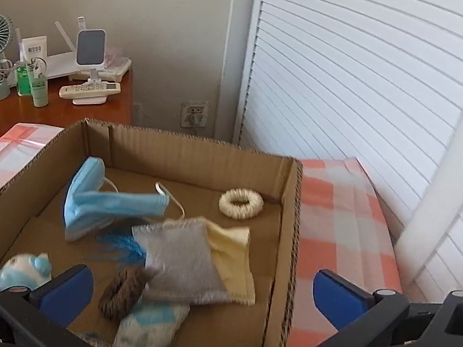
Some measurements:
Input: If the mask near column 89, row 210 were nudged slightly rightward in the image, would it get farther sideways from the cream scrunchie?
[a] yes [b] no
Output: [b]
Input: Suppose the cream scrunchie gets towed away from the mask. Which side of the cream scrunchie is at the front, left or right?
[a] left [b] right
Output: [b]
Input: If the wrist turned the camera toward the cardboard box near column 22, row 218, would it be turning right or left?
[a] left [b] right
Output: [a]
